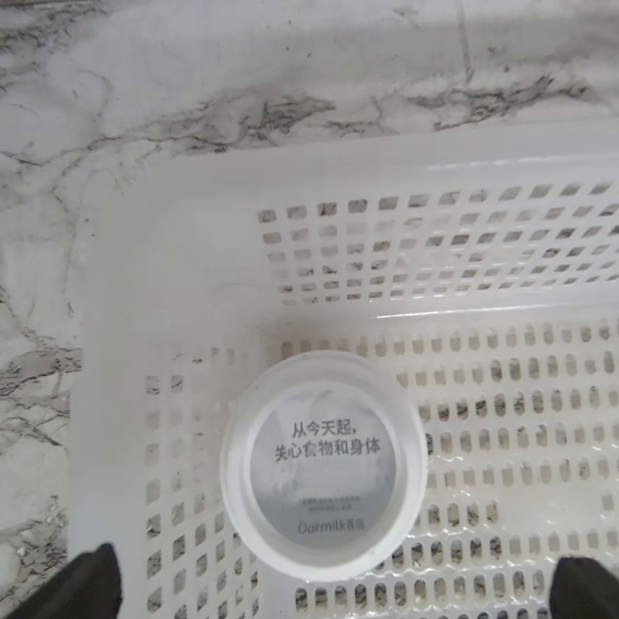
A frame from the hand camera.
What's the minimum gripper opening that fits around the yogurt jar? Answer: ~2.6 inches
